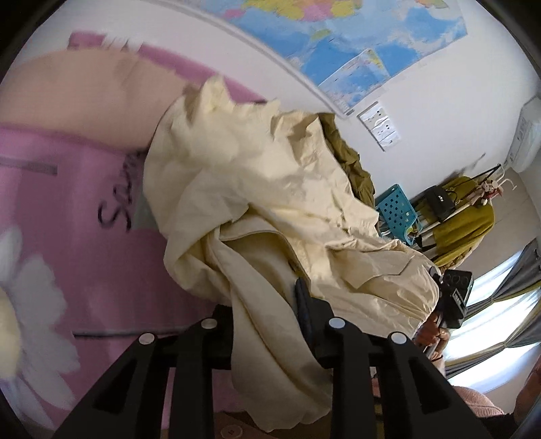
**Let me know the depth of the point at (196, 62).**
0.309 m, roughly.

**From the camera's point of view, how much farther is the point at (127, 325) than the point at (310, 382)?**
Roughly 0.062 m farther from the camera.

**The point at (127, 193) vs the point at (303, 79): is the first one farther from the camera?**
No.

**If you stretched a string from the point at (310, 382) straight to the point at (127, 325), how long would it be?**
0.145 m or so.

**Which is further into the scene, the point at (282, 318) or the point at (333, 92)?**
The point at (333, 92) is more distant.

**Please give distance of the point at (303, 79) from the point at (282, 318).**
Looks like 0.529 m.

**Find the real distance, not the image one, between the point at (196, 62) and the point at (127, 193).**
roughly 0.346 m

